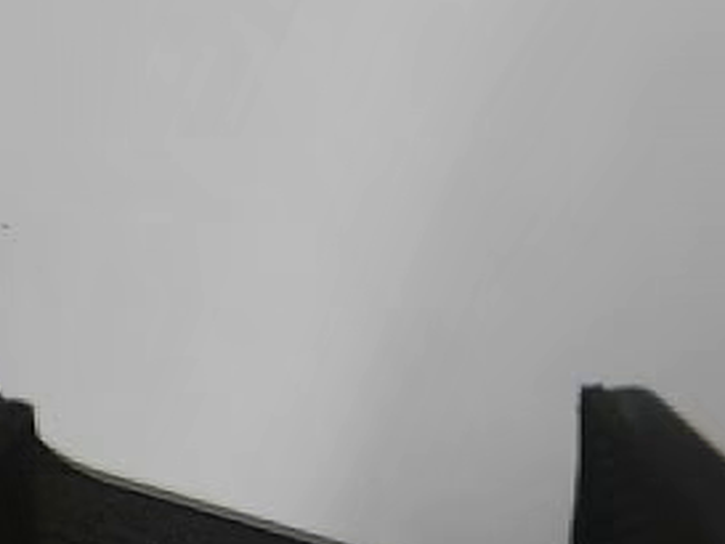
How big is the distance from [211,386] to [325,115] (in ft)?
0.272

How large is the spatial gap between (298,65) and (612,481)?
10.83 inches

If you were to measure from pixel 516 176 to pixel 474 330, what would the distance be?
0.046m

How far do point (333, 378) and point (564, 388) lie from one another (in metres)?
0.059

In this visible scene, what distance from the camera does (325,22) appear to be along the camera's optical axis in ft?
1.225

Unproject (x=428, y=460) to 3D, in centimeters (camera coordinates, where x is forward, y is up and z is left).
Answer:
(33.0, -4.7, -1.7)

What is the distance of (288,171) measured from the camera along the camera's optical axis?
358 millimetres

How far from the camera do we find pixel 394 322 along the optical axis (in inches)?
13.48

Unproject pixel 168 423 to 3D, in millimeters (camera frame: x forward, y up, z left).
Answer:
(334, -39, 50)

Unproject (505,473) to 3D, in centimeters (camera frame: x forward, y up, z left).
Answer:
(32.9, -5.0, -3.6)

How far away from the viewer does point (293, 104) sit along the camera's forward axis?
14.35 inches

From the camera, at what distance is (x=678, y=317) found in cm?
34.2

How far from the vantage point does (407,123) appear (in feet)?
1.186

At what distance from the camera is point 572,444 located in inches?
13.03

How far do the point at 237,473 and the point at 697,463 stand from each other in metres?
0.237

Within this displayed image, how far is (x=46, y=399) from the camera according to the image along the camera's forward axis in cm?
33.7

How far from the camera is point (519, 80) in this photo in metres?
0.366

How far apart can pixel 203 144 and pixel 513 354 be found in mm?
103
